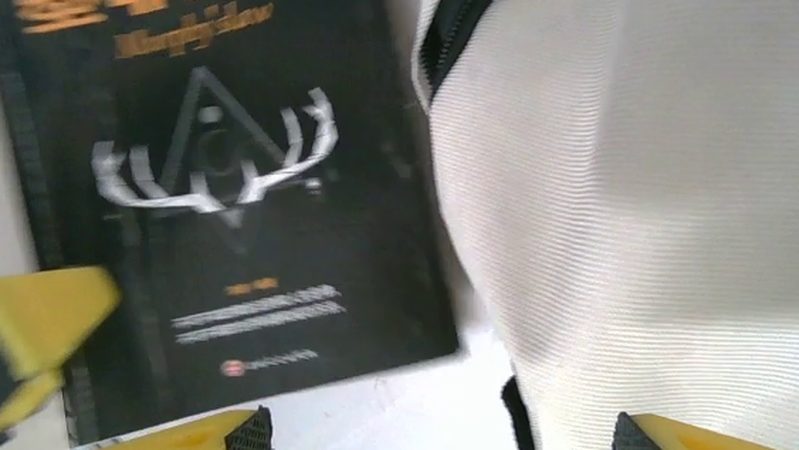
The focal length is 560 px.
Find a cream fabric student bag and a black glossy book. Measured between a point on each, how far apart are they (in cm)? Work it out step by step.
Cream fabric student bag: at (654, 77), depth ~ 11.8 cm
Black glossy book: at (193, 54), depth ~ 20.4 cm
Gap in the image plane ~ 14.0 cm
Depth gap = 20.4 - 11.8 = 8.6 cm
Straight-line distance = sqrt(gap in the image plane**2 + depth gap**2) = sqrt(14.0**2 + 8.6**2) = 16.4 cm
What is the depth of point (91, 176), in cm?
20.9
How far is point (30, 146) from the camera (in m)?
0.21
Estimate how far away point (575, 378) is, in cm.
12.9
